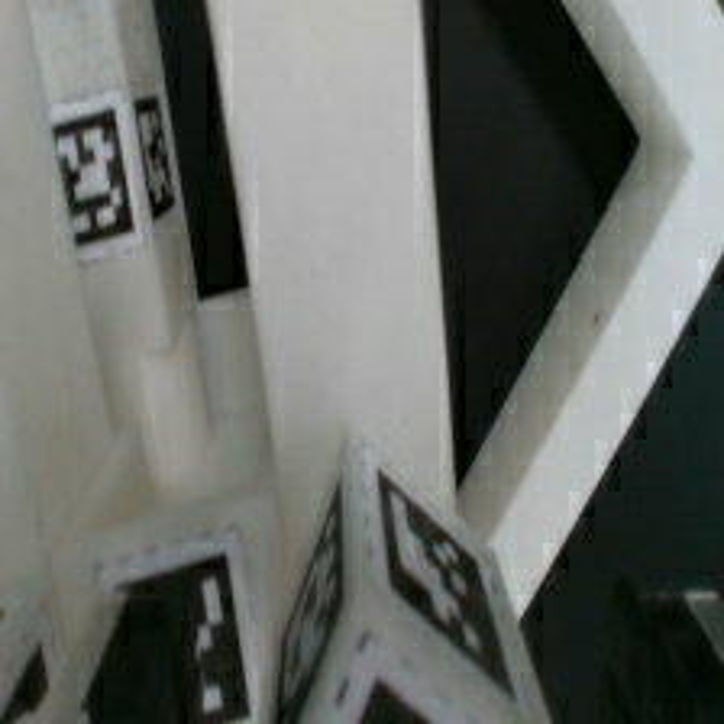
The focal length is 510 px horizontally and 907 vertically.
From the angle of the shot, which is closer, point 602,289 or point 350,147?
point 350,147

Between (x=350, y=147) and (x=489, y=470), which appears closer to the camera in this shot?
(x=350, y=147)

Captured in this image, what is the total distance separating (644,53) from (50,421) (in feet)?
0.55

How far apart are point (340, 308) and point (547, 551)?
0.11m

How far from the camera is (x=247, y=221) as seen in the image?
0.283 feet

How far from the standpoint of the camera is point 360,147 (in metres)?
0.09

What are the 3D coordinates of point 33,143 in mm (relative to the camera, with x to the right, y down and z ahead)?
(-67, -24, 103)

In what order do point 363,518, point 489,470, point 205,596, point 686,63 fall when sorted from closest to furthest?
point 363,518, point 205,596, point 686,63, point 489,470

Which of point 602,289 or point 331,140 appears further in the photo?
point 602,289

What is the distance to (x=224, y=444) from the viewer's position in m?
0.18

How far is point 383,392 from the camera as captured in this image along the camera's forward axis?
92 millimetres

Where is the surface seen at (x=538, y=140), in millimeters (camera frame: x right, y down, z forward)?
(60, -43, 181)

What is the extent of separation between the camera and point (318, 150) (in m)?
0.09

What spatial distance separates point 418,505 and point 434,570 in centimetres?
1.1

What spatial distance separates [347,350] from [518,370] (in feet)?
0.40

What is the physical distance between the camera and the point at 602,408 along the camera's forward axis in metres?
0.17

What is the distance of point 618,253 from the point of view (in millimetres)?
170

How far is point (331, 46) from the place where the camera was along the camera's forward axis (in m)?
0.08

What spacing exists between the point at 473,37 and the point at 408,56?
102mm

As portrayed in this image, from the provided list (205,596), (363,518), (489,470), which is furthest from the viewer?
(489,470)

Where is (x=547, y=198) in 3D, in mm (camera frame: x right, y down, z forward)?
(65, -32, 185)

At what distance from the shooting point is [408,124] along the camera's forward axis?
0.09 metres

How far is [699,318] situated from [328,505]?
0.17 metres
